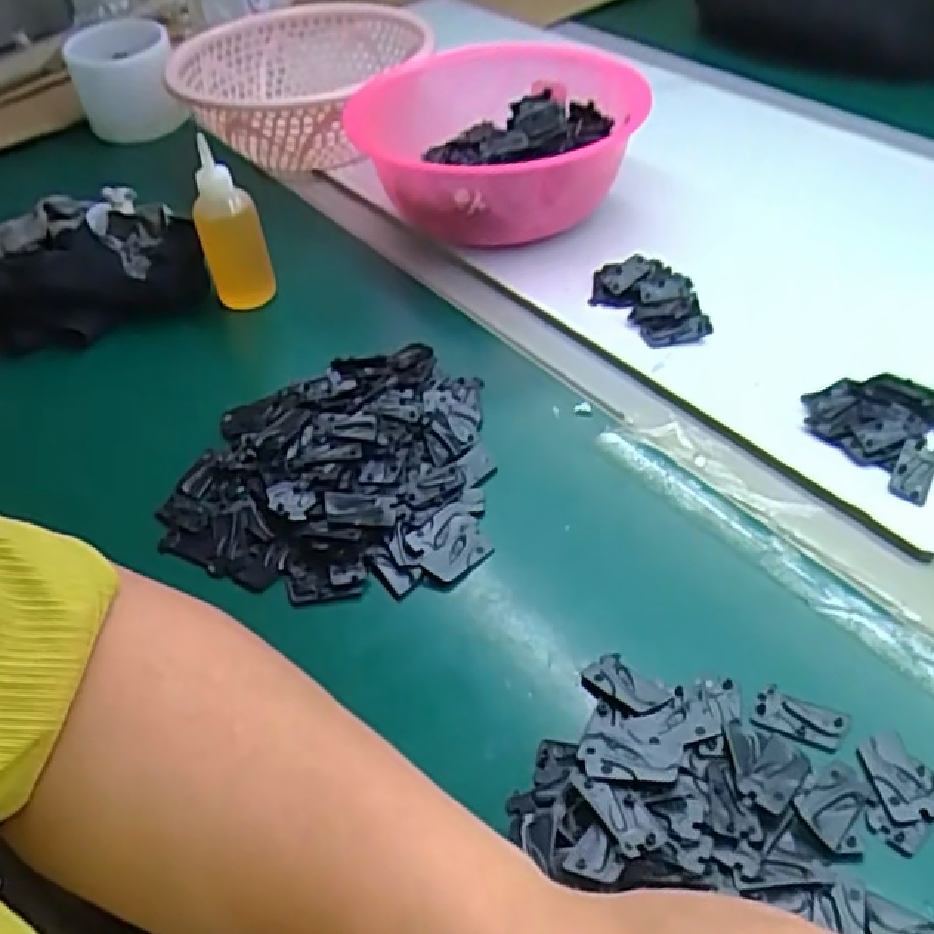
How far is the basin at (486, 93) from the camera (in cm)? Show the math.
Endpoints: (343, 125), (651, 109)
Real span ≈ 21.0 cm
Span in the image = sqrt((651 - 343)^2 + (125 - 109)^2) = 308 px
Focal length ≈ 890 px
Distance from the camera = focal length * real span / span in the image = 890 * 21.0 / 308 = 60.7 cm
